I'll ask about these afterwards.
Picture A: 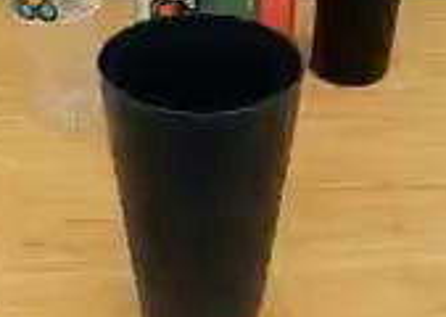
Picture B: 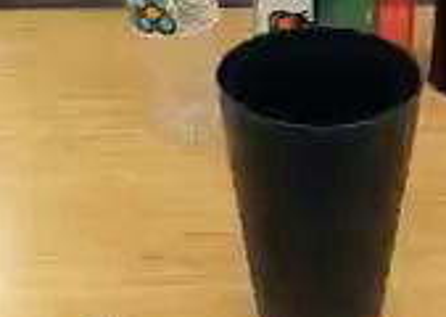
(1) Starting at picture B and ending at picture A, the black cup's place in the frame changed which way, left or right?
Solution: left
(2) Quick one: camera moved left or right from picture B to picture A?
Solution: right
